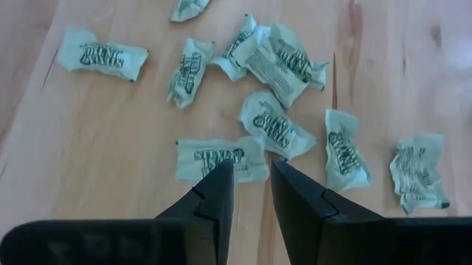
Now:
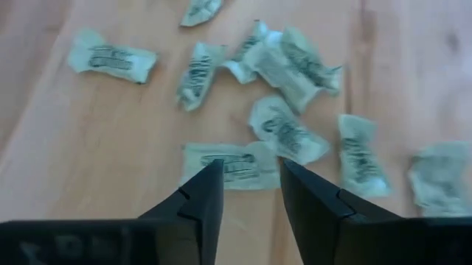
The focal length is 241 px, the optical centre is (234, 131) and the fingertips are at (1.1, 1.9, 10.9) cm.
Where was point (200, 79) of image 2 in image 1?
[191, 76]
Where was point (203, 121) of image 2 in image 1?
[195, 117]
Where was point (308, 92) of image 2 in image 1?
[296, 88]
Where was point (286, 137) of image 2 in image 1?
[275, 132]
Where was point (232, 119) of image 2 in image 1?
[223, 115]
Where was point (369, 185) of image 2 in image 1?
[352, 177]
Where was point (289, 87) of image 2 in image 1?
[278, 83]
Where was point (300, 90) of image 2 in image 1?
[288, 86]
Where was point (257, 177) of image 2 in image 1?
[247, 170]
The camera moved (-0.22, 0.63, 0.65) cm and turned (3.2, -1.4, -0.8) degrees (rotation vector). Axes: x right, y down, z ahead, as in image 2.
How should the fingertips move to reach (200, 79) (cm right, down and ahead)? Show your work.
Match in image 1: (191, 76)
Lens distortion: small
With the camera's turn undone = (191, 76) rotated by (-3.2, 1.4, 0.8) degrees = (198, 90)
Shift in y = 90 - 79 = 11 px
Pixels from centre = 90 - 131 = -41 px
Depth = (focal length · move down - pixels from centre · move ahead) / shift = (241 · 0.63 - (-41) · 0.65) / 11 = (151.83 - (-26.65)) / 11 = 178.48 / 11 = 16.2 cm
Right of the camera = (x - centre x) · depth / focal length = (200 - 234) · 16.2 / 241 = -2.3 cm
Down from the camera = (y - centre y) · depth / focal length = (79 - 131) · 16.2 / 241 = -3.5 cm
Offset = (right, down, depth) - fingertips = (-2.3, -3.5, 16.2) - (1.1, 1.9, 10.9) = (-3.4, -5.4, 5.3) cm
Between the fingers? no
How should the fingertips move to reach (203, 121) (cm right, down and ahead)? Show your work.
Match in image 1: (195, 117)
Lens distortion: small
With the camera's turn undone = (195, 117) rotated by (-3.2, 1.4, 0.8) degrees = (201, 130)
Shift in y = 130 - 121 = 9 px, too small to triangulate
Depth by eye ≈ 16.2 cm
Right of the camera = (x - centre x) · depth / focal length = (203 - 234) · 16.2 / 241 = -2.1 cm
Down from the camera = (y - centre y) · depth / focal length = (121 - 131) · 16.2 / 241 = -0.7 cm
Offset = (right, down, depth) - fingertips = (-2.1, -0.7, 16.2) - (1.1, 1.9, 10.9) = (-3.2, -2.6, 5.3) cm
Between the fingers? no
